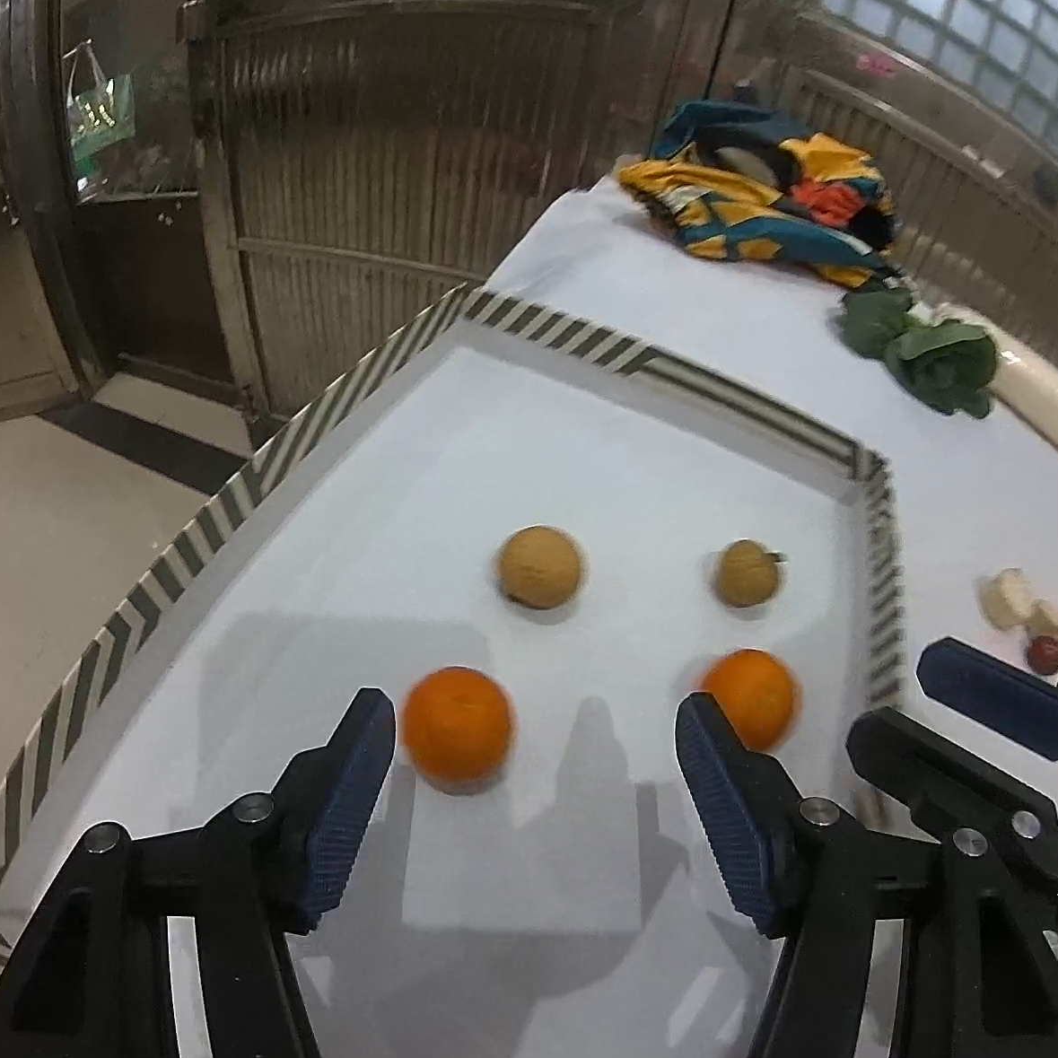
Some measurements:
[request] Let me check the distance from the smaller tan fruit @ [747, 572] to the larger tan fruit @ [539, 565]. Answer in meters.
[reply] Approximately 0.075 m.
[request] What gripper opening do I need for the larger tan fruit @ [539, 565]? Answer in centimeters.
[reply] Approximately 2.9 cm.
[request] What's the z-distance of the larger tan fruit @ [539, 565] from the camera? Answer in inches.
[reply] Approximately 6.8 in.
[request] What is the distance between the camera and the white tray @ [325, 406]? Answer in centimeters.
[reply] Approximately 18.9 cm.
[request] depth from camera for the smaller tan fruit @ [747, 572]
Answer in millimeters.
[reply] Approximately 186 mm.
